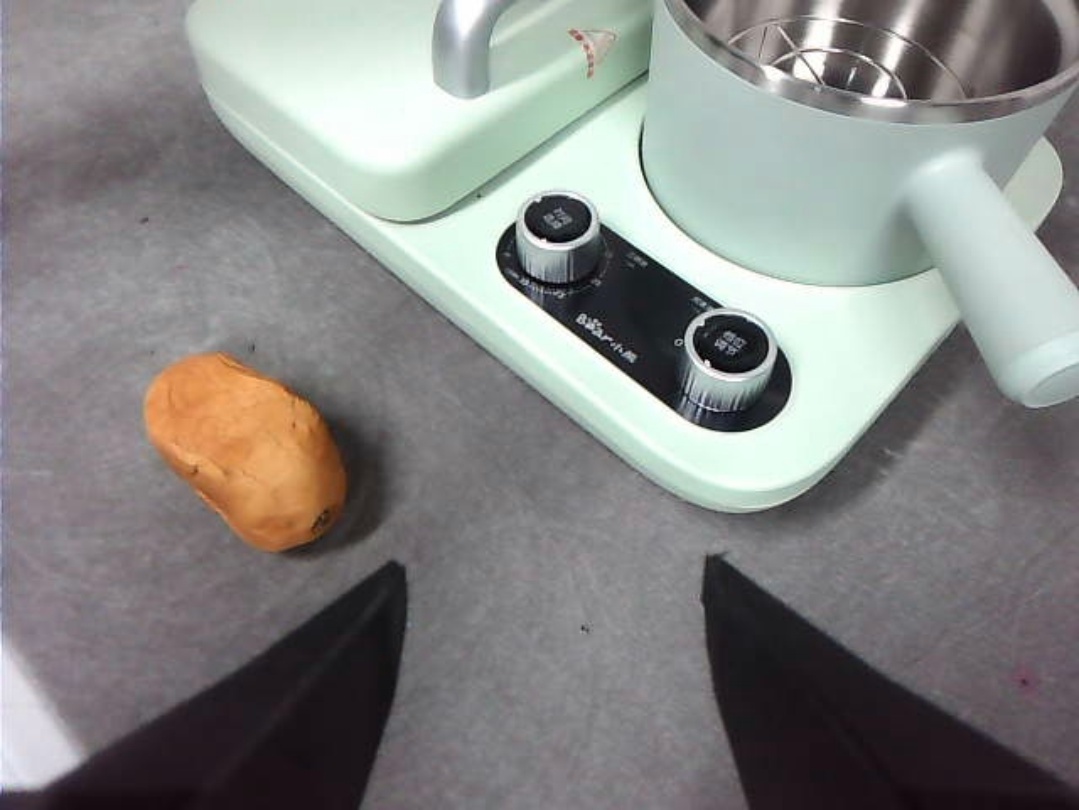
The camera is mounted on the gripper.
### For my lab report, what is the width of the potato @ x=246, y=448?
roughly 5.2 centimeters

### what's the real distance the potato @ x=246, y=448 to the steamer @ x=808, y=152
roughly 22.1 centimeters

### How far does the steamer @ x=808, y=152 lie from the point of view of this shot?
roughly 25.5 centimeters

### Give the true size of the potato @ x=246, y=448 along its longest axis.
roughly 8.9 centimeters

